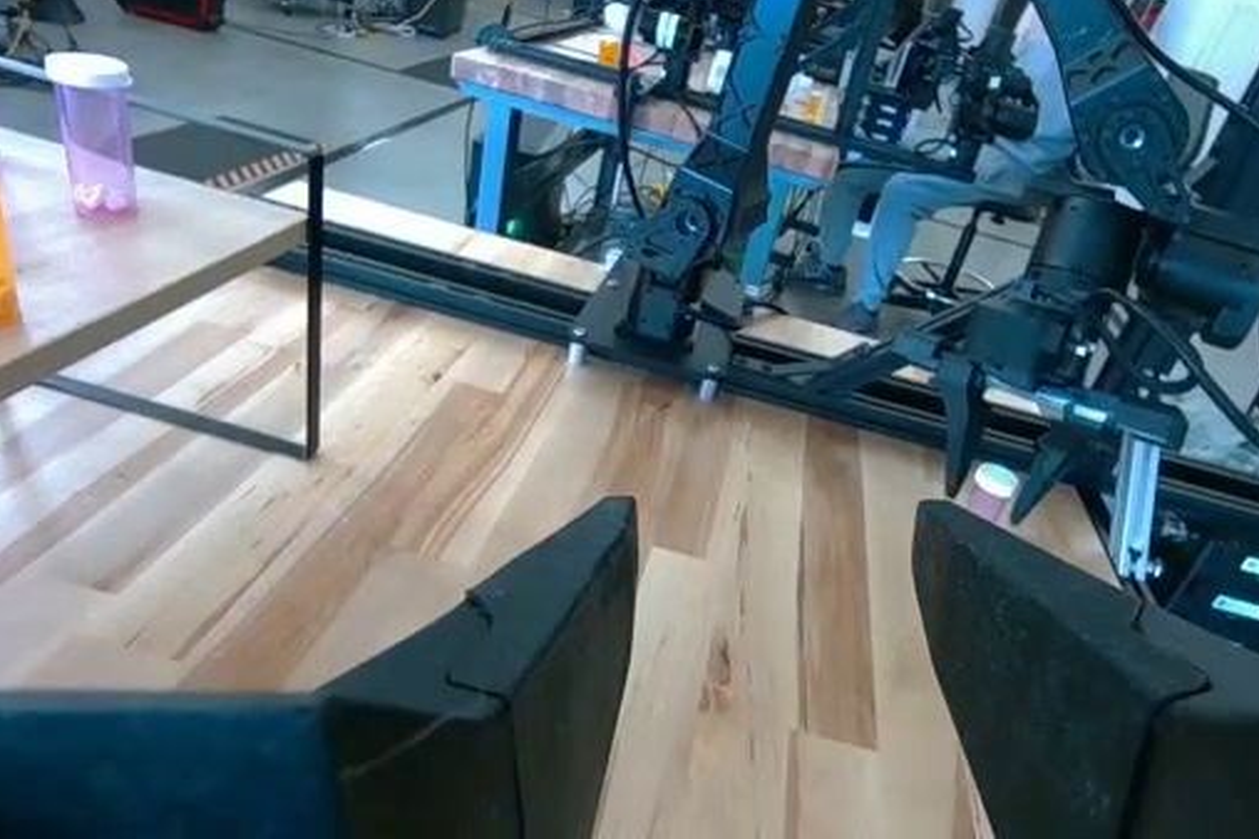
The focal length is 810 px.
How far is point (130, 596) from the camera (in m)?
0.360
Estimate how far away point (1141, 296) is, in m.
0.489
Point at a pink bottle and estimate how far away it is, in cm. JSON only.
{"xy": [93, 78], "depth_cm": 32.2}
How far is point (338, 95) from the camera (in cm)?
368.1
